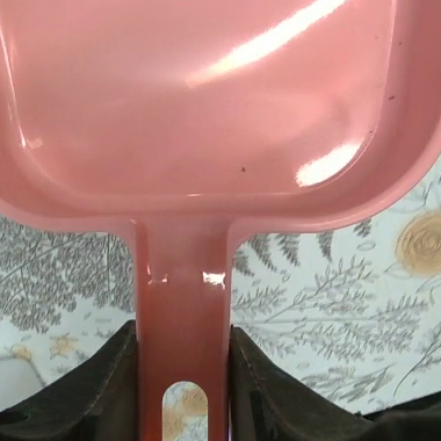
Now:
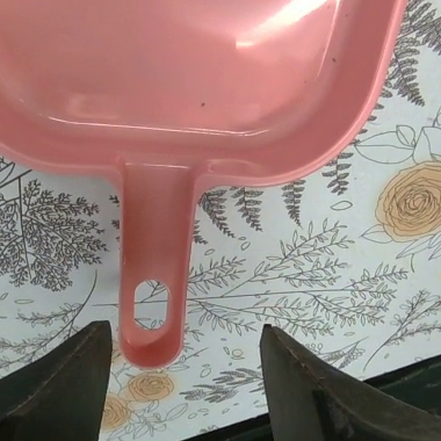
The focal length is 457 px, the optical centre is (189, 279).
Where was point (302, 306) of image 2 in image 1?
[335, 333]
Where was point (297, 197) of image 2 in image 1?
[328, 239]
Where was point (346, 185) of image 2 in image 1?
[369, 229]
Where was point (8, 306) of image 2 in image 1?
[90, 325]
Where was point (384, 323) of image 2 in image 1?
[410, 350]
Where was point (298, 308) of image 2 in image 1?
[332, 334]
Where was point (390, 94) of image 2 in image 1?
hidden
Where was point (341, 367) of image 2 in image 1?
[371, 390]
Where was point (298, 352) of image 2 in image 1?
on the gripper
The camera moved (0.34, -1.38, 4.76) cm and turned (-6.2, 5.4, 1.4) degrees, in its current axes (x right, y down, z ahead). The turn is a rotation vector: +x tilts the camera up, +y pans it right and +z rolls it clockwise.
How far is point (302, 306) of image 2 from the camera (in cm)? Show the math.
Match in image 1: (335, 333)
Lens distortion: small
Without the rotation = (335, 333) rotated by (6.2, -5.4, -1.4) degrees = (289, 280)
Shift in y = 280 − 306 = -26 px
Pixels from centre = 280 − 279 = 1 px
Depth = (focal length × move down − pixels from centre × move ahead) ÷ shift = (457 × (-1.38) − 1 × 4.76) ÷ (-26) = (-630.66 − 4.76) ÷ (-26) = -635.42 ÷ (-26) = 24.4 cm
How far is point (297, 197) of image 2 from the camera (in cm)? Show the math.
Match in image 1: (328, 239)
Lens distortion: small
Without the rotation = (328, 239) rotated by (6.2, -5.4, -1.4) degrees = (282, 187)
Shift in x = 282 − 297 = -15 px
Pixels from centre = 282 − 189 = 93 px
Depth = (focal length × move right − pixels from centre × move ahead) ÷ shift = (457 × 0.34 − 93 × 4.76) ÷ (-15) = (155.38 − 442.68) ÷ (-15) = -287.3 ÷ (-15) = 19.2 cm
